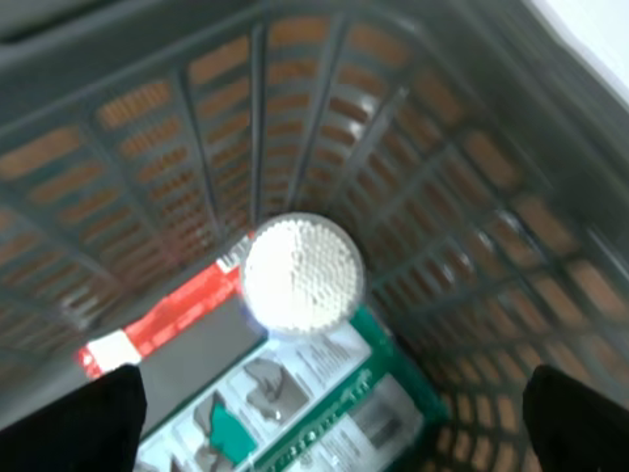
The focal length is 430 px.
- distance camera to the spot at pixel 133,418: 9.2 cm
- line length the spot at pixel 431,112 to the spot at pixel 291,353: 21.2 cm
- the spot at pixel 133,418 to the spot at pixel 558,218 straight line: 16.4 cm
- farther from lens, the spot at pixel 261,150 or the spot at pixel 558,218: the spot at pixel 261,150
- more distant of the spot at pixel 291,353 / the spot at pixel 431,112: the spot at pixel 291,353
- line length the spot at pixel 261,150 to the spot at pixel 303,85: 5.1 cm
